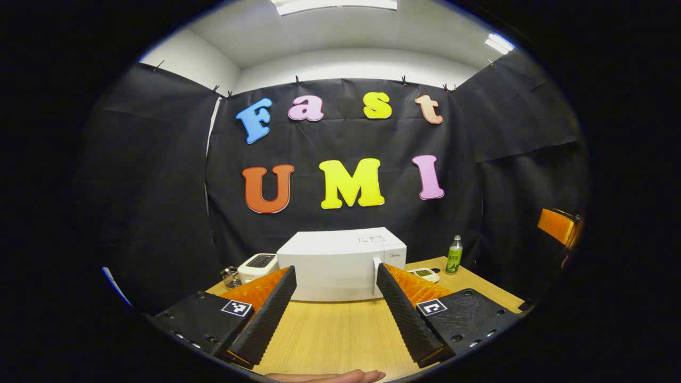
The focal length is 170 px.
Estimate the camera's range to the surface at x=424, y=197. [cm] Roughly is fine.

92

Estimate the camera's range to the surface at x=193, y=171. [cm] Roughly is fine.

72

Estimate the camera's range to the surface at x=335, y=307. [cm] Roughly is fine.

44

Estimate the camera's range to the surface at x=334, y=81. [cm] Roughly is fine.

97

